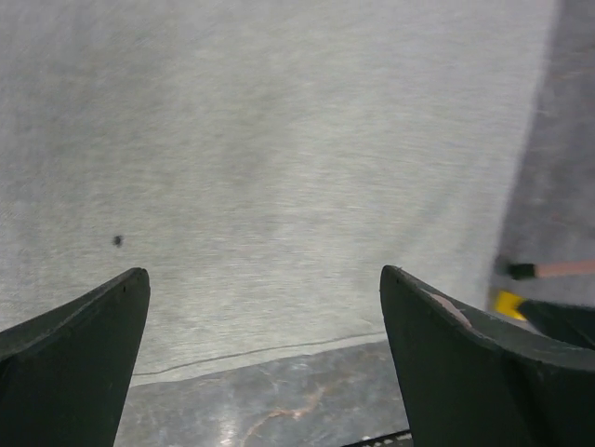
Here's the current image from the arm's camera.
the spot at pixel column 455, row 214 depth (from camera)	40.2 cm.
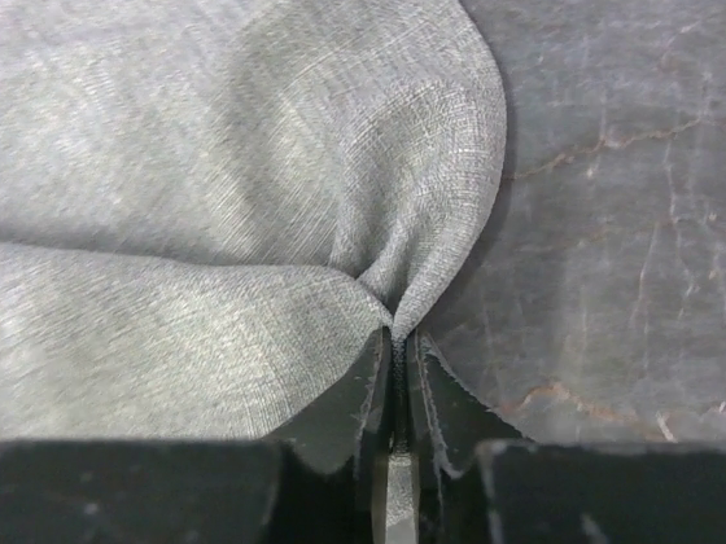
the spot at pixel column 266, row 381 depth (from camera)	15.8 cm.
